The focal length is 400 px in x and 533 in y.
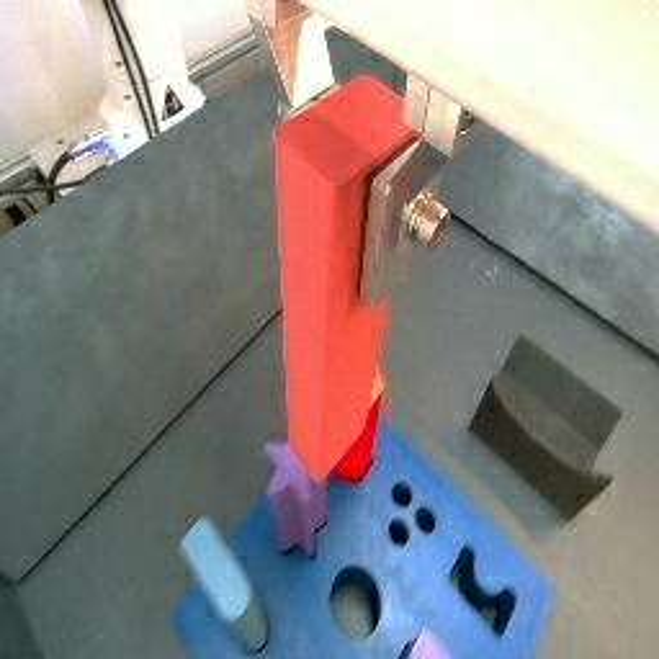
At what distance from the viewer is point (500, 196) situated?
588mm

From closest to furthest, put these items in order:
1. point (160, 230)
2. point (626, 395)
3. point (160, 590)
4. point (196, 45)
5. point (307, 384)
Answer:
point (307, 384)
point (160, 590)
point (160, 230)
point (626, 395)
point (196, 45)

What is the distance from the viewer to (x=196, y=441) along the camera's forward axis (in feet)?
1.478

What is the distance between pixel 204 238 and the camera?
47.3cm

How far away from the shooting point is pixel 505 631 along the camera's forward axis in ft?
1.048

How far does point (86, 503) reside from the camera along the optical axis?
40.4cm

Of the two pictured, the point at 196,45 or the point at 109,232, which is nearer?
the point at 109,232

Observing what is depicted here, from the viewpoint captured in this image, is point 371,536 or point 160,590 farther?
point 160,590

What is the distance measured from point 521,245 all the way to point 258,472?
433 mm

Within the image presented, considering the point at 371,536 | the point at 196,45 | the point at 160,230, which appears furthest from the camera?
the point at 196,45

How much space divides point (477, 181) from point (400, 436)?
14.11 inches

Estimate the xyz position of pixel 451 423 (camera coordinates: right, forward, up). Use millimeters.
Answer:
(150, 463, -79)

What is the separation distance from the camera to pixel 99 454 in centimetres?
40.8

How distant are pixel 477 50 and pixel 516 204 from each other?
0.580 meters

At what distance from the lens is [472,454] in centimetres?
44.6

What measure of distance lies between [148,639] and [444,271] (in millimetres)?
481

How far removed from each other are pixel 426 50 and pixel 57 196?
28.25 inches

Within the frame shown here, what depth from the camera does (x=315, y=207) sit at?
0.119 m

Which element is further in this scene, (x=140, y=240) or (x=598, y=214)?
(x=598, y=214)

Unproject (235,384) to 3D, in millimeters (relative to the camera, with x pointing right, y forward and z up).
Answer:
(-104, 485, -47)

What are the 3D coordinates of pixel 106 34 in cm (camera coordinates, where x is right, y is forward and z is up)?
(-26.0, 48.3, 27.1)

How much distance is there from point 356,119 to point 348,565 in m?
0.296

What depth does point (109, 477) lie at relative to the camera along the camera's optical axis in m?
0.416
